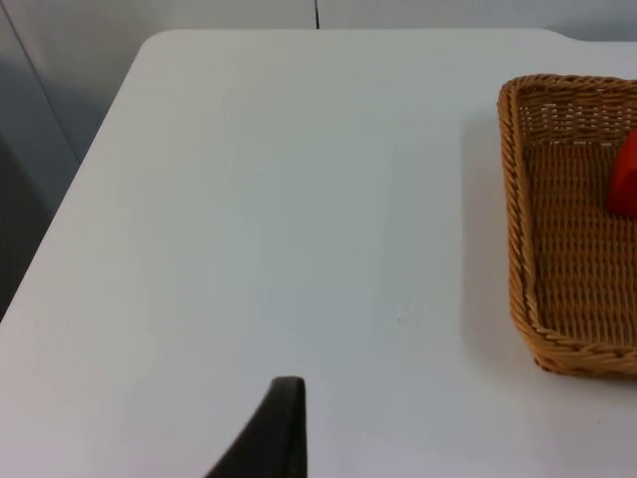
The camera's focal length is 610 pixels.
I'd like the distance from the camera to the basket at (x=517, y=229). approximately 44 cm
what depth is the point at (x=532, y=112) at approximately 56 cm
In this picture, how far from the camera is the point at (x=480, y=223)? approximately 53 cm
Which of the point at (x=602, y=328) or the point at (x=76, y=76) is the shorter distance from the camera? the point at (x=602, y=328)
